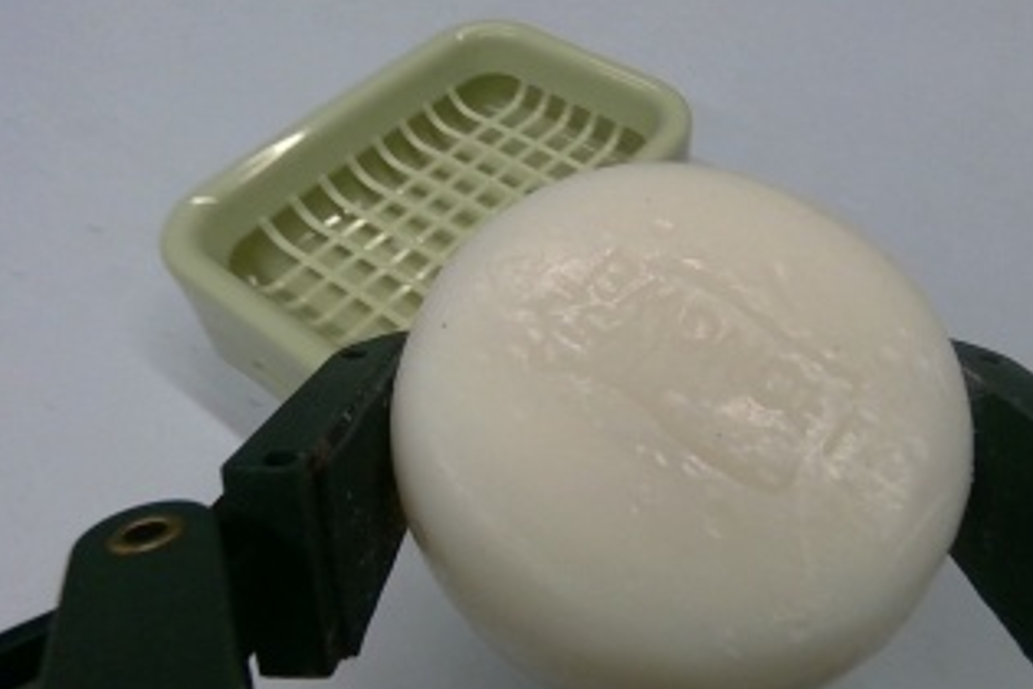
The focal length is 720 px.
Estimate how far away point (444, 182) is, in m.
0.193
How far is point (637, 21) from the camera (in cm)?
27.1
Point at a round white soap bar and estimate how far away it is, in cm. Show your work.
Pixel: (683, 418)
Edges: (422, 315), (932, 570)
Size in the image = √((932 - 422)² + (570 - 315)²) = 570 px
Actual size ≈ 5.8 cm
Depth = focal length × actual size / size in the image = 720 × 5.8 / 570 = 7.3 cm
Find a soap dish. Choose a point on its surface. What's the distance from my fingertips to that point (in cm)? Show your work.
Where the fingertips would meet: pixel (658, 395), depth ≈ 11.2 cm
Soap dish: pixel (316, 234), depth ≈ 18.2 cm
Forward = object depth - fingertip depth = 18.2 - 11.2 = 7.0 cm
Right of the fingertips ≈ -8.2 cm
Down from the fingertips ≈ -3.7 cm
Total distance = √(forward² + right² + down²) = √(7.0² + (-8.2)² + (-3.7)²) = 11.4 cm
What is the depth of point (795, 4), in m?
0.278
